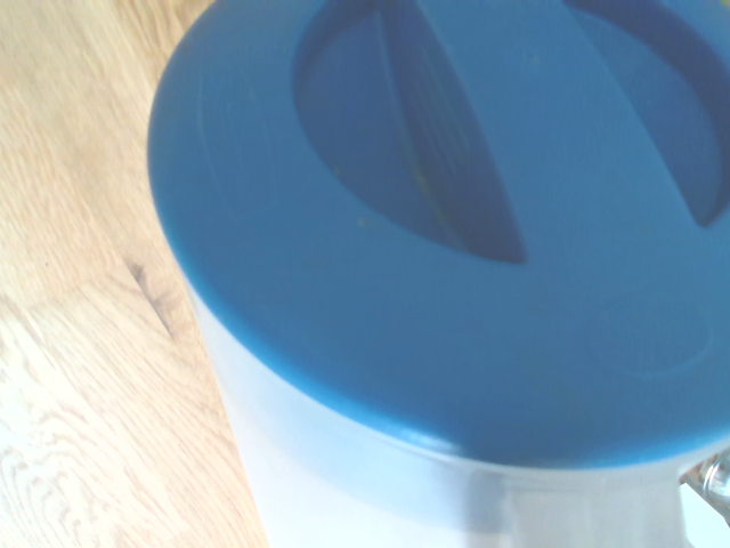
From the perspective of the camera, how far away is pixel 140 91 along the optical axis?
12.40 inches

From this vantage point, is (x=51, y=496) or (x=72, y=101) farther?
(x=51, y=496)

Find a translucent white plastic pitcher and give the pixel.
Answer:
(341, 491)

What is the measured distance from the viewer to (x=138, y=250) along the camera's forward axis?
0.351 m

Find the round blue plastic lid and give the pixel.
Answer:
(456,228)

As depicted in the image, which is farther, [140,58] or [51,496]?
[51,496]

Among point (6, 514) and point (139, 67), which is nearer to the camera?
point (139, 67)

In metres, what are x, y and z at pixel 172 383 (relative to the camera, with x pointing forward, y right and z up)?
(0.399, -0.111, -0.066)

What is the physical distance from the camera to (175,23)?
30.5 cm

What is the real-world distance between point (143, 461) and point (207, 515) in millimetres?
74

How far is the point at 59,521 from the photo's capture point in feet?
1.397

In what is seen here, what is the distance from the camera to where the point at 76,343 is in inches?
14.39

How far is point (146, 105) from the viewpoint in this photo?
0.319 m

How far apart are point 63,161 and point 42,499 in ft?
0.698

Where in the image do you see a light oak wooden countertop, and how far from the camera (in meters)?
(81, 343), 0.366 meters

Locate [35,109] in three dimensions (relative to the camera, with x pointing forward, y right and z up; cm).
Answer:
(30.4, -14.4, 6.9)

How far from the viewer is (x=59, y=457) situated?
0.399m

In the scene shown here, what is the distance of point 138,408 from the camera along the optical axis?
40.0cm

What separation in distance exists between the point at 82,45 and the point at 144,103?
1.36 inches

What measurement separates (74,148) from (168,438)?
18.8 centimetres
